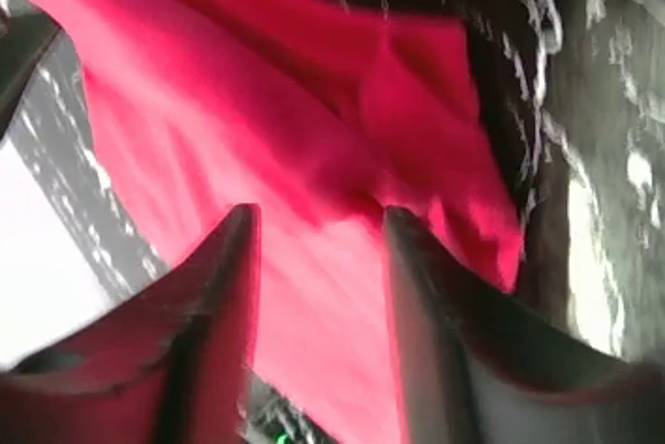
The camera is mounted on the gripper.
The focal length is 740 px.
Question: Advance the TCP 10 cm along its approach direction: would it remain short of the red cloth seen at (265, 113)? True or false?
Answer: False.

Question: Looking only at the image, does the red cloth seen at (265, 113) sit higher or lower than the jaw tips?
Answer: Higher.

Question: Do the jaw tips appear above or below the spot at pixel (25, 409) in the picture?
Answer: Above.

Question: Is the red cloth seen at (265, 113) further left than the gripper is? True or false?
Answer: True.

